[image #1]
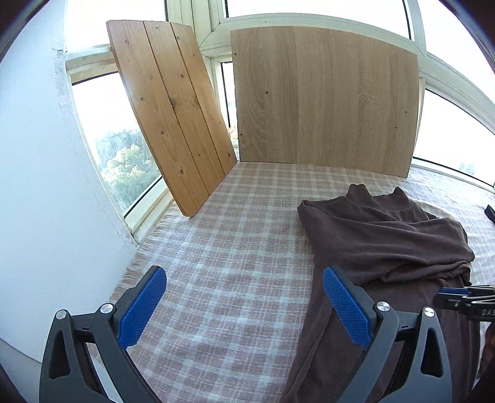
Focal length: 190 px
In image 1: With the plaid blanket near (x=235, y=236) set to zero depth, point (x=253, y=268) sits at -2.3 in.
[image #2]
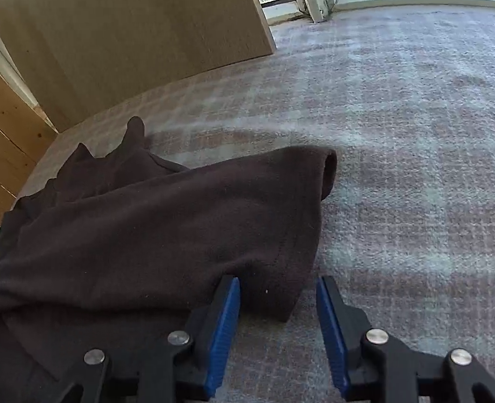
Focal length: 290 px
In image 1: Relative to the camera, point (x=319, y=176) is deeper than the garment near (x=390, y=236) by 8.8 in.
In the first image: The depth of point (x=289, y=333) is 7.8 in.
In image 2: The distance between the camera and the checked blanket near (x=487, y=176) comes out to 4.6 in.
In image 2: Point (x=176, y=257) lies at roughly 5.9 in from the camera.
